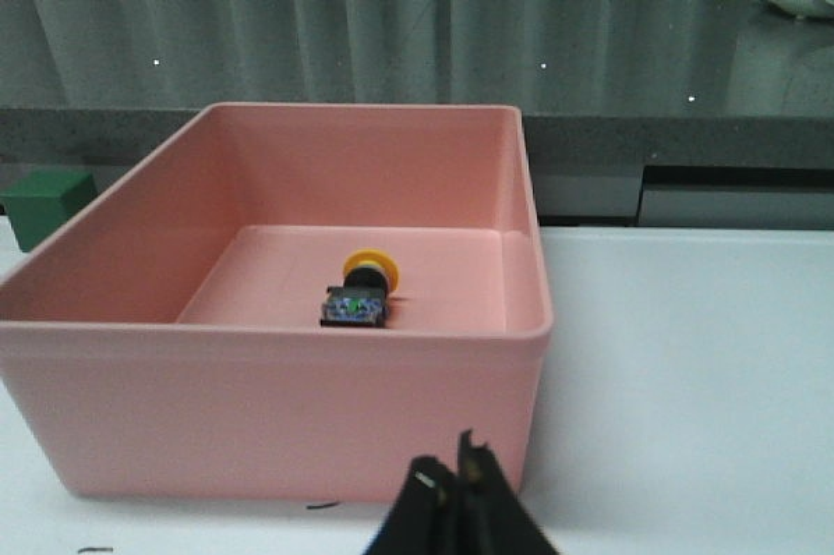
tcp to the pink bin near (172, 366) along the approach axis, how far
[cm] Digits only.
15.5
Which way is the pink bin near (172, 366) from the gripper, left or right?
left
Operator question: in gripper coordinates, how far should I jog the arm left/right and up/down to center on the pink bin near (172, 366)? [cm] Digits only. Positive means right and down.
-11.3, 4.5
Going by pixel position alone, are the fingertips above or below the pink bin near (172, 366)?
below
